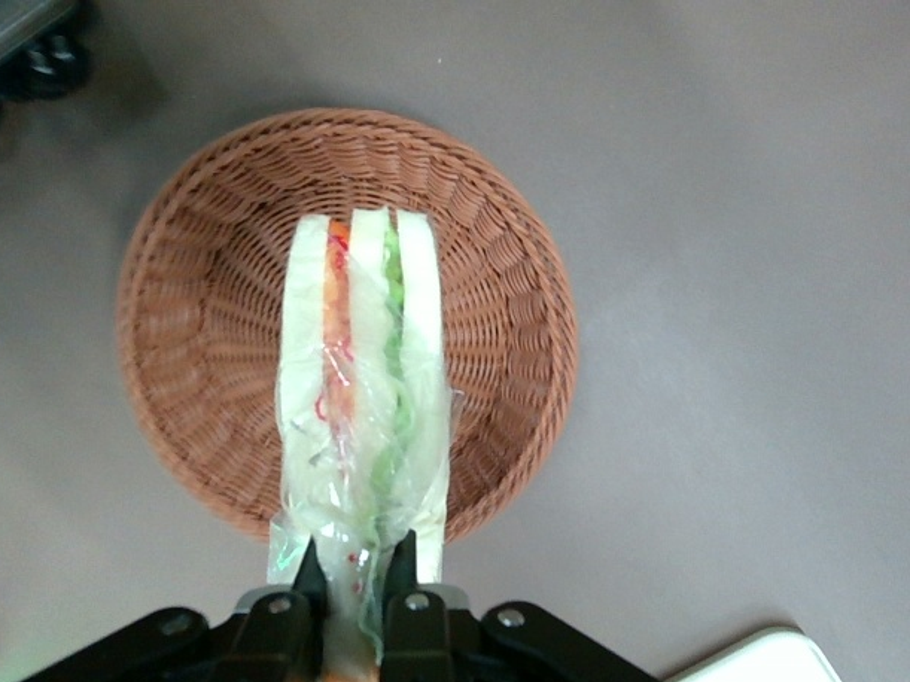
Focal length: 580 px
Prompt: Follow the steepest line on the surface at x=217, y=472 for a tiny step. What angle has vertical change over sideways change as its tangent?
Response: about 54 degrees

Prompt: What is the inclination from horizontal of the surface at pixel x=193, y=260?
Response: about 58 degrees

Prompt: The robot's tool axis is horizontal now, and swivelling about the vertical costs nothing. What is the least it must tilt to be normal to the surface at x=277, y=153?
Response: about 28 degrees

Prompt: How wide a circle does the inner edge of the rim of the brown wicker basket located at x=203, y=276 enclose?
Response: about 11 inches

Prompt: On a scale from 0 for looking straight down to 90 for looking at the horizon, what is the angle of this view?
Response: about 12 degrees

